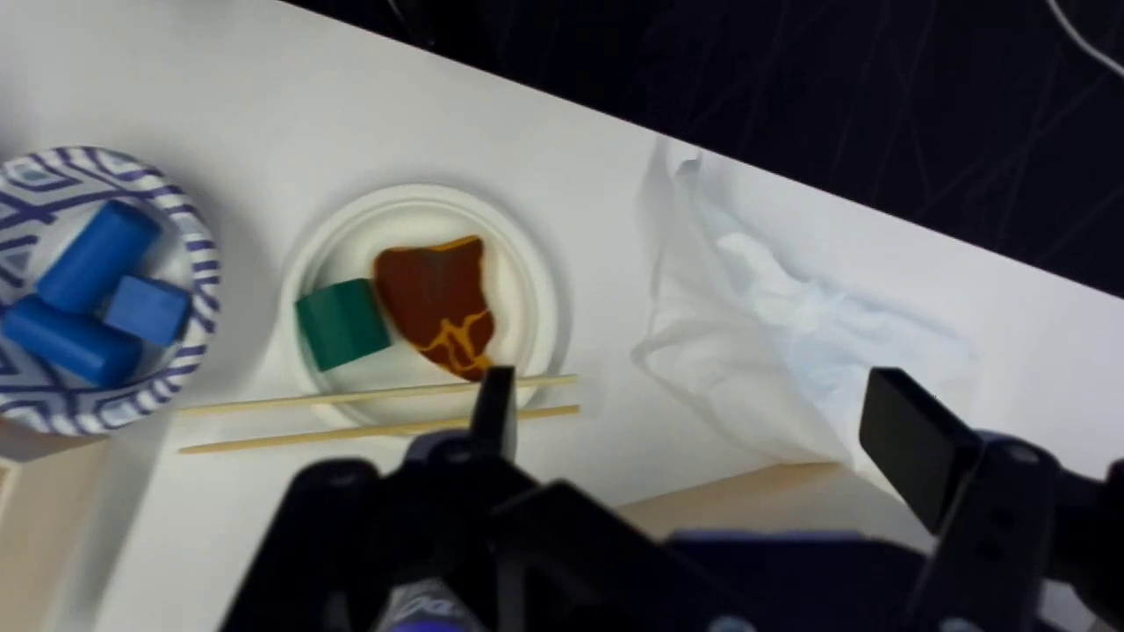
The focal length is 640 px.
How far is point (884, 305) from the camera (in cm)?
36.9
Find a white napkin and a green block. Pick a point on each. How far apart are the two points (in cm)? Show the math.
White napkin: at (738, 342), depth ≈ 36.5 cm
Green block: at (342, 326), depth ≈ 33.9 cm
Offset across the image ≈ 21.5 cm
Depth offset = 36.5 - 33.9 = 2.6 cm
Straight-line distance = √(offset across the image² + depth offset²) = √(21.5² + 2.6²) = 21.7 cm
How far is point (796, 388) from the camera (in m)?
0.356
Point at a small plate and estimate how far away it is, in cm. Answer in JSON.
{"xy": [534, 308], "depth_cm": 35.7}
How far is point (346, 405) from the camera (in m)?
0.361
